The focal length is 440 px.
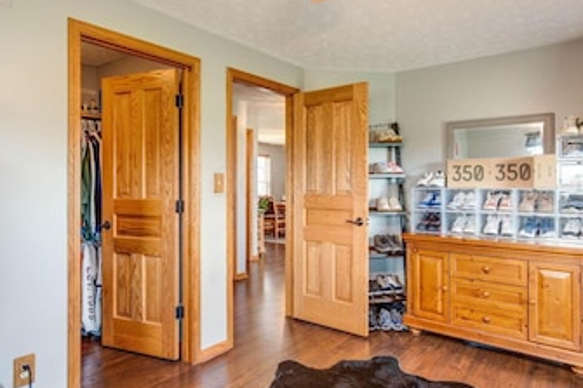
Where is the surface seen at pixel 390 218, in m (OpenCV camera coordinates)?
(0.98, 0.23, 4.27)

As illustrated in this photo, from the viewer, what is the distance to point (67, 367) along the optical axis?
98.2 inches

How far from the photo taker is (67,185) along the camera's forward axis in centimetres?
246

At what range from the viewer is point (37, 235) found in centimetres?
235

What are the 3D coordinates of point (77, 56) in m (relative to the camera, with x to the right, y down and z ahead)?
(-1.15, -0.75, 2.48)

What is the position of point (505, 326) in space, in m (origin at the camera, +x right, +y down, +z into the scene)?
(1.57, 0.96, 3.19)

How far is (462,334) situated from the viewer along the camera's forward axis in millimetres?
3400

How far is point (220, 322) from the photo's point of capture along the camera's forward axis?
3402 mm

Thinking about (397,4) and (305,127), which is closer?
(397,4)

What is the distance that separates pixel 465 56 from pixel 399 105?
78 centimetres

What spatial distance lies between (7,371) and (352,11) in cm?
272

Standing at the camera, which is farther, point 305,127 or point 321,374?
point 305,127

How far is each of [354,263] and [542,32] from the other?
2.25m

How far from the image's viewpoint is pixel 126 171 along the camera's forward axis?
3.48 m

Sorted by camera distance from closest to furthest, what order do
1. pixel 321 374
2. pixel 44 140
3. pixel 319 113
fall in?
pixel 44 140 → pixel 321 374 → pixel 319 113

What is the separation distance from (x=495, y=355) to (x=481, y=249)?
0.77m

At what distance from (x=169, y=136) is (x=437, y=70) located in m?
2.46

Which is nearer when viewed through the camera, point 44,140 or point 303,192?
point 44,140

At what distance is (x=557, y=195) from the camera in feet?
10.3

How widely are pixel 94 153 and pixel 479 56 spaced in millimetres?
3367

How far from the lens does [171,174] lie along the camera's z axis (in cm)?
322

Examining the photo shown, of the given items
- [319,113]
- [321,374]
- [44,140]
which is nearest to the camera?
[44,140]

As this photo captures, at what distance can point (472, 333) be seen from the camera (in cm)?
335
